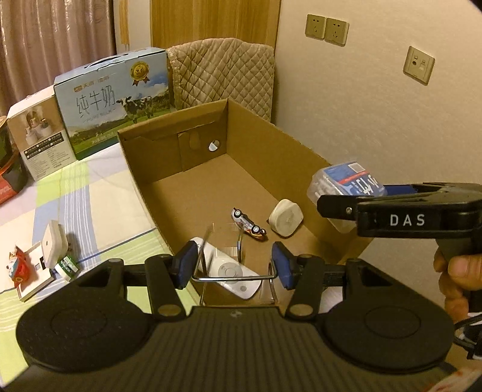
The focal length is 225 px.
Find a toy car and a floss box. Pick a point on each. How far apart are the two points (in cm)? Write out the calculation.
Toy car: pixel (249, 224), depth ≈ 32.2 cm
Floss box: pixel (350, 184), depth ≈ 17.3 cm
Offset in the image plane ≈ 9.5 cm
Depth offset = 32.2 − 17.3 = 14.9 cm
Total distance = √(offset in the image plane² + depth offset²) = √(9.5² + 14.9²) = 17.7 cm
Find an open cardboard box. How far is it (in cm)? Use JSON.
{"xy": [169, 181], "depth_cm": 41.1}
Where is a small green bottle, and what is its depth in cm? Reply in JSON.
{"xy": [66, 264], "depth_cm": 25.1}
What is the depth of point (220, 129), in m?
0.43
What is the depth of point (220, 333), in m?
0.05
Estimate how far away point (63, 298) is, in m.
0.05
